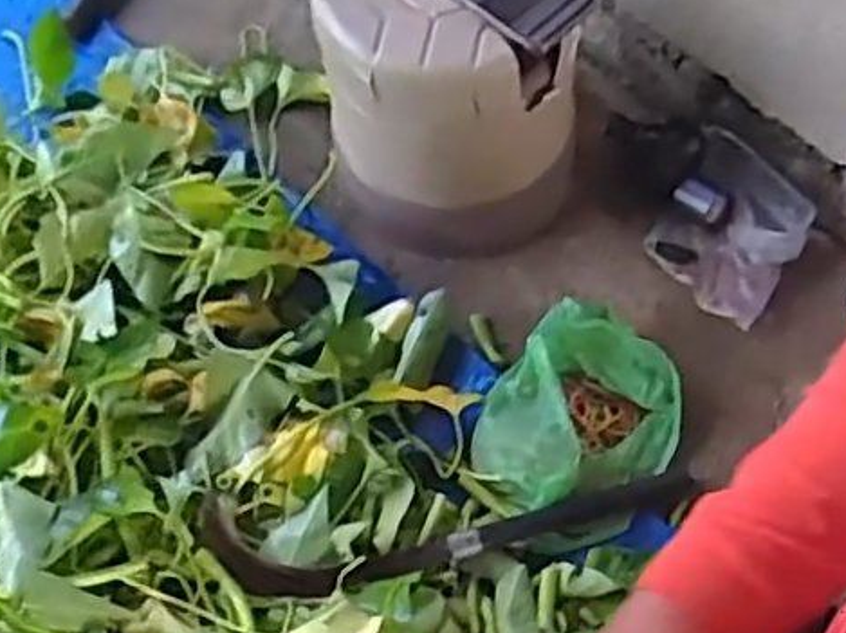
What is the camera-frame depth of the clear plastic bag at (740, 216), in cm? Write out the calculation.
Edge pixels: (768, 163), (695, 303)
True size across the line of sight ≈ 16.3 cm
Apparent size = √((768 − 695)² + (303 − 163)²) = 158 px
Focal length ≈ 1070 px
Depth = focal length × true size ÷ apparent size = 1070 × 16.3 ÷ 158 = 110.4 cm
